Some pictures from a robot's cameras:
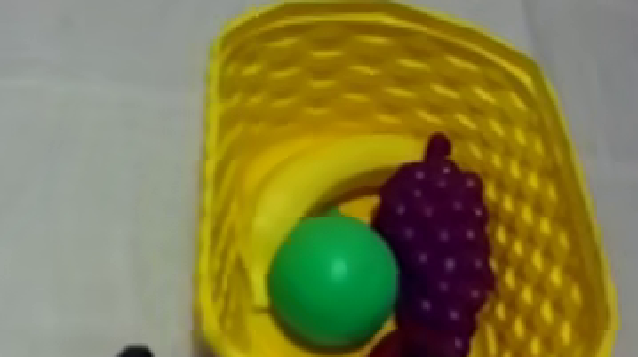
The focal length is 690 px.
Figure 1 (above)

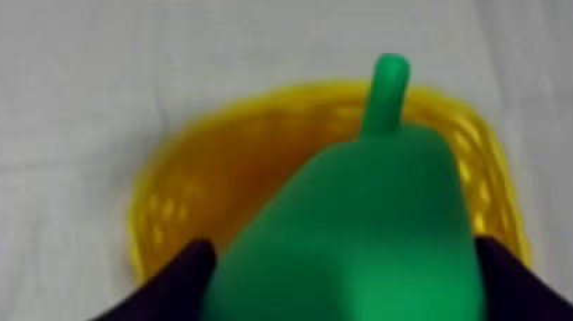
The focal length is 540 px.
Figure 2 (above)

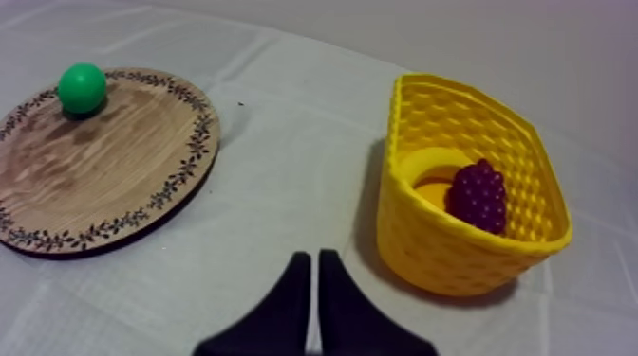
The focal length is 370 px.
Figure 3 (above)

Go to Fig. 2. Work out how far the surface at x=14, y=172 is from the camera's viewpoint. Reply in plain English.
13.0 in, roughly.
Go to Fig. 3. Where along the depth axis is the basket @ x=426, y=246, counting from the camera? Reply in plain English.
The camera is 10.5 in from the basket @ x=426, y=246.
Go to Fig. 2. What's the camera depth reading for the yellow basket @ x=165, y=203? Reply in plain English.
The camera is 9.3 in from the yellow basket @ x=165, y=203.
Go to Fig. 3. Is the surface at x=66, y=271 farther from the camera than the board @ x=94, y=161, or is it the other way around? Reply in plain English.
The board @ x=94, y=161, I'd say.
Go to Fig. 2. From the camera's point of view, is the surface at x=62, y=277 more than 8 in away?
yes
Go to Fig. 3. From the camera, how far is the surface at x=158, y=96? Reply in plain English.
The camera is 16.5 in from the surface at x=158, y=96.
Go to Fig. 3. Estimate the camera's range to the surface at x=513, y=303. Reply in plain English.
Estimated at 12.7 in.
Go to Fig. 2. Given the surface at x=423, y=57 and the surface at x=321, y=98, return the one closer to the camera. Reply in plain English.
I'd say the surface at x=321, y=98.
